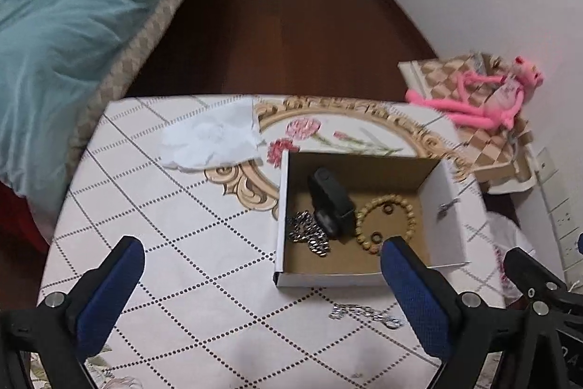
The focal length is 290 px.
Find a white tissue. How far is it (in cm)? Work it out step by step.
Position in the image: (212, 136)
Edges: (161, 146), (258, 127)
Apparent span = √((258 - 161)² + (146 - 127)²) = 99 px
Physical span ≈ 13.0 cm
Distance = focal length × physical span / apparent span = 290 × 13.0 / 99 = 38.1 cm
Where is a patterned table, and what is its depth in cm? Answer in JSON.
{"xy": [184, 258], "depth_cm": 28.2}
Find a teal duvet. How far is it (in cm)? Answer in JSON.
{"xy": [24, 46], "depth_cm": 29.2}
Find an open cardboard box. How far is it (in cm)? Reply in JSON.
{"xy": [450, 211], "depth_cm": 24.1}
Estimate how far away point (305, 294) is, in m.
0.26
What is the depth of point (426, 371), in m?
0.20
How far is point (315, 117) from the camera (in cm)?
39.4
